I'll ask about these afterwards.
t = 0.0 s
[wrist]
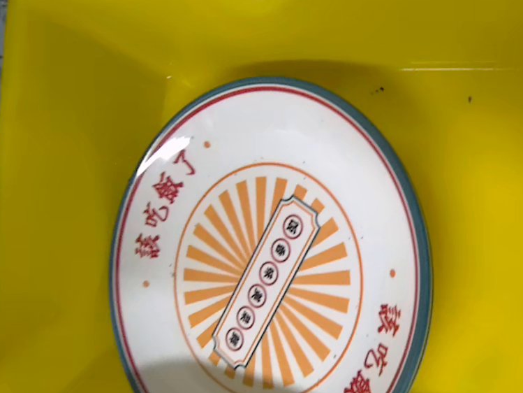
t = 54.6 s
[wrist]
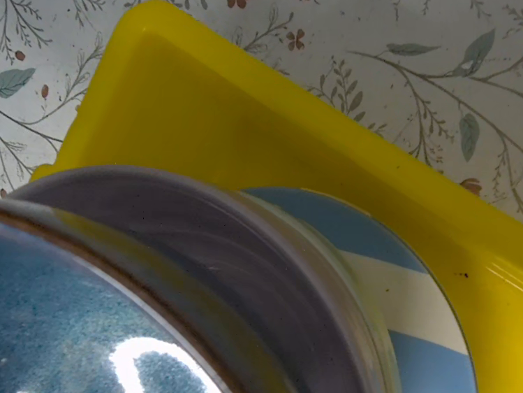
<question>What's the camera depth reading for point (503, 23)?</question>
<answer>244 mm</answer>
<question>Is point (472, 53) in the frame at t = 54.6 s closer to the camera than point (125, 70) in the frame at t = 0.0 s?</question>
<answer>Yes</answer>
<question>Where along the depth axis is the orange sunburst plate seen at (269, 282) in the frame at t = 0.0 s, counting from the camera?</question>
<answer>260 mm</answer>
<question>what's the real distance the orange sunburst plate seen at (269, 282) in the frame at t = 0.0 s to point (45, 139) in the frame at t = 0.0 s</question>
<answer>136 mm</answer>
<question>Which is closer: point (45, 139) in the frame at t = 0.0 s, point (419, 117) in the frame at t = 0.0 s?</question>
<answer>Point (419, 117) in the frame at t = 0.0 s</answer>
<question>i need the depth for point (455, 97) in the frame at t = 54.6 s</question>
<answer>249 mm</answer>
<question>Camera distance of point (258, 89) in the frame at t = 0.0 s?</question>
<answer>259 mm</answer>
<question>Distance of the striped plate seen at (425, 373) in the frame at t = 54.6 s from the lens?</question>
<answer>195 mm</answer>
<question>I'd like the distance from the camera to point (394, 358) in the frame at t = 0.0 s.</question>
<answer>202 mm</answer>
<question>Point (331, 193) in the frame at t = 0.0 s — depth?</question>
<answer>244 mm</answer>
